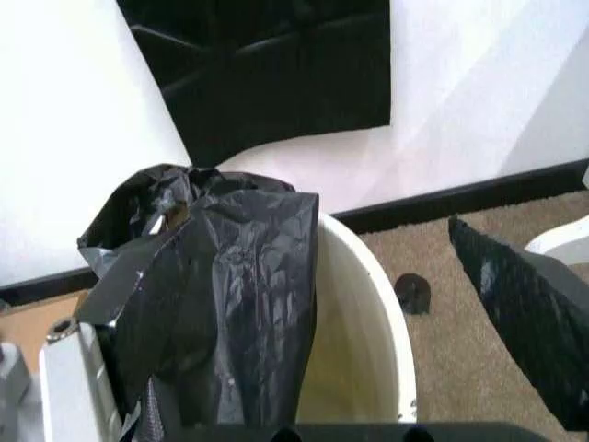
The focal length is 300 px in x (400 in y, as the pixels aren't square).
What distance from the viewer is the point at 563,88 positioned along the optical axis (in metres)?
0.425

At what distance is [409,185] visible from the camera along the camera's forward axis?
0.527 m

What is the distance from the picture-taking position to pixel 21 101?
17.46 inches

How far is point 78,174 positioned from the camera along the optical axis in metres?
0.520

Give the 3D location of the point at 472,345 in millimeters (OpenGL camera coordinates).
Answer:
(269, -135, -432)

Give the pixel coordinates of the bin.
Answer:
(363, 340)

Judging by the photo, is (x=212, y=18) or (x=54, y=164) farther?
(x=54, y=164)

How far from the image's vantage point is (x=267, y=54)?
377mm

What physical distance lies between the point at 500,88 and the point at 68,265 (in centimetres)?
87.3

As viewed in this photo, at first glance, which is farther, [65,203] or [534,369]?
[65,203]

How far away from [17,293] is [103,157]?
459mm

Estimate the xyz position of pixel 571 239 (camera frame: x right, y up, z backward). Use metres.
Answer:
(0.415, -0.018, -0.428)

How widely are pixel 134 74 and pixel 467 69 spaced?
1.541 feet

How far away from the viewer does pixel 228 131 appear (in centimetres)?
44.4

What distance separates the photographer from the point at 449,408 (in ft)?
1.319

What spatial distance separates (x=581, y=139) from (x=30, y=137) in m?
0.888

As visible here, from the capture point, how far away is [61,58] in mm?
408

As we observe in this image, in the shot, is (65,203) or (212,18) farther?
(65,203)

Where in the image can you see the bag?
(222,296)
